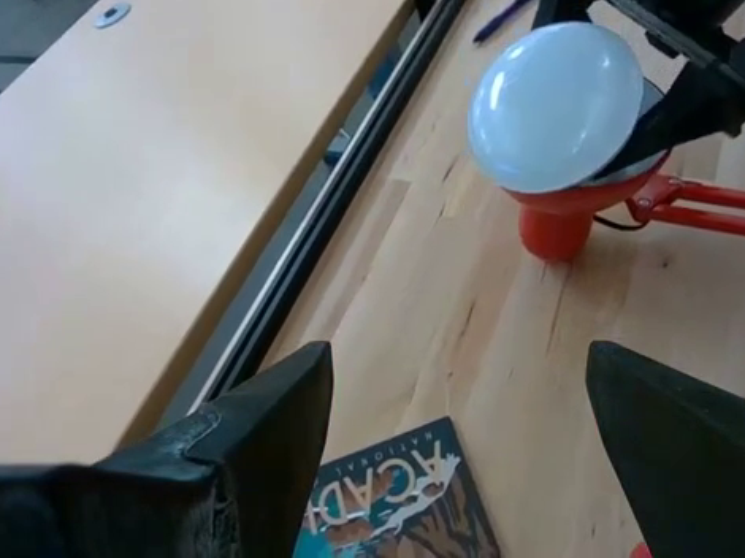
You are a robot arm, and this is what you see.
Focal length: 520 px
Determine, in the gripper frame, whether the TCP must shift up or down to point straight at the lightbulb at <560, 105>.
Up.
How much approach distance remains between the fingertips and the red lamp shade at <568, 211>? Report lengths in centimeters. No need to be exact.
Around 21 centimeters.
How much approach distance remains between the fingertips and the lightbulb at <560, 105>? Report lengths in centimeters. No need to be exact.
Around 19 centimeters.
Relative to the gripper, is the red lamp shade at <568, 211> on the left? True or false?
False.
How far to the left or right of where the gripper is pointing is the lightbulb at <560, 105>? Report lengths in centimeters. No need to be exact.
Right: 6 centimeters.
